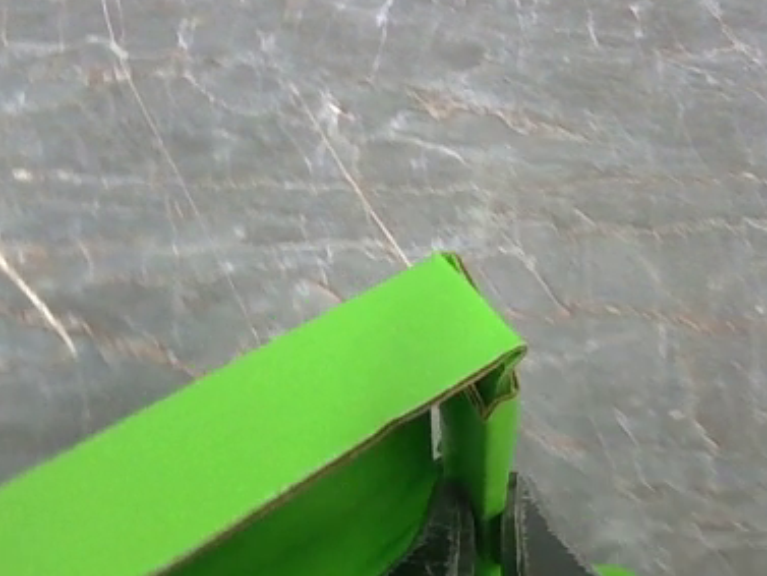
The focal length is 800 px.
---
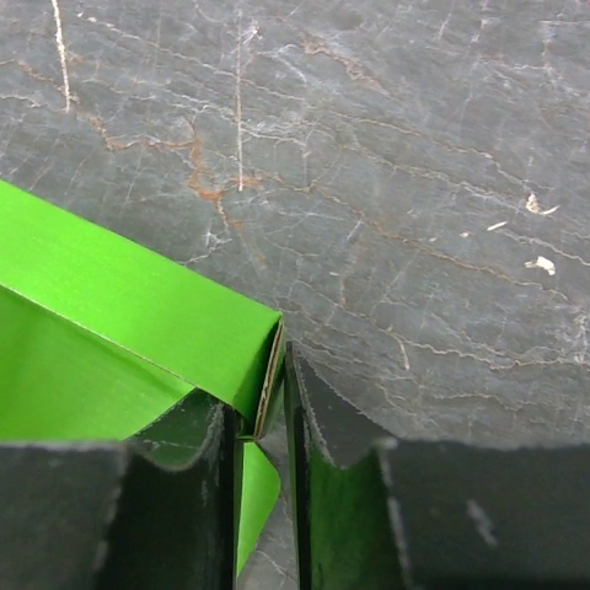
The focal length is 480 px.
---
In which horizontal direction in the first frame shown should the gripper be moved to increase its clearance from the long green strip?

right

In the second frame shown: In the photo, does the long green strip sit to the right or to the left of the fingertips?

left

